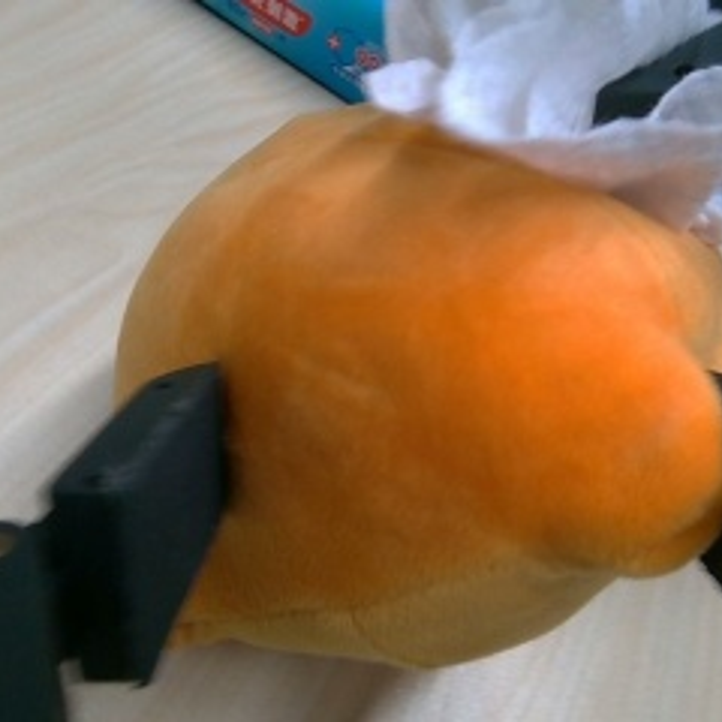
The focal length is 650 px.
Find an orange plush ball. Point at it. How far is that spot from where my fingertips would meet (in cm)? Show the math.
Where the fingertips would meet: pixel (444, 398), depth: about 11.2 cm
Orange plush ball: pixel (425, 407), depth: about 7.3 cm
Ahead = object depth - fingertip depth = 7.3 - 11.2 = -3.9 cm
Right of the fingertips: about -0.6 cm
Down from the fingertips: about -0.1 cm
Total distance = sqrt(ahead^2 + right^2 + down^2) = sqrt((-3.9)^2 + (-0.6)^2 + (-0.1)^2) = 3.9 cm
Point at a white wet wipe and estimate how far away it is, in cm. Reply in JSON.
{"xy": [567, 82], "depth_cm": 10.3}
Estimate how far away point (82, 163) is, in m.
0.231
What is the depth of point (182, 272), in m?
0.097
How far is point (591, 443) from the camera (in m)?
0.068
